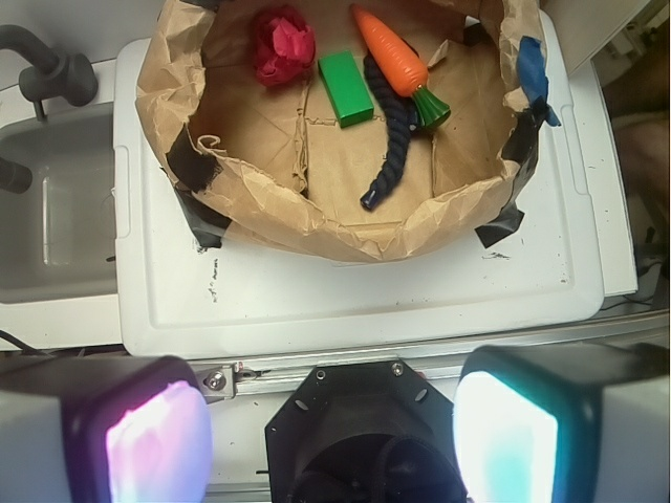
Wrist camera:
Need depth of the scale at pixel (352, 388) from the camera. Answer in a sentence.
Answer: I can't see the scale here.
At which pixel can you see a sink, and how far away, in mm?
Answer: (52, 209), 372 millimetres
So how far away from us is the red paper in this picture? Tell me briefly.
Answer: Close to 247 millimetres.
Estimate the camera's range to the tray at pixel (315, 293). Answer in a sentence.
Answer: It's 280 millimetres away.
